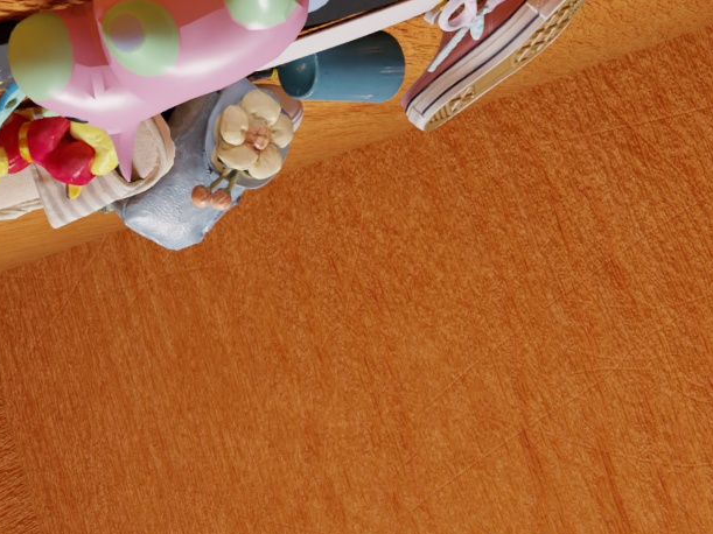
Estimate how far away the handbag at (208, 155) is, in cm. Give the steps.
Edges: (274, 85), (166, 249)
Physical size: about 19.1 cm
Size in pixels = sqrt((274 - 166)^2 + (249 - 85)^2) = 196 px
Focal length: about 1070 px
Distance = focal length * physical size / size in pixels = 1070 * 19.1 / 196 = 104.3 cm
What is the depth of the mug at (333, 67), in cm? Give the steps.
Edges: (286, 93), (403, 54)
Physical size: about 12.6 cm
Size in pixels = sqrt((403 - 286)^2 + (93 - 54)^2) = 123 px
Distance = focal length * physical size / size in pixels = 1070 * 12.6 / 123 = 109.6 cm
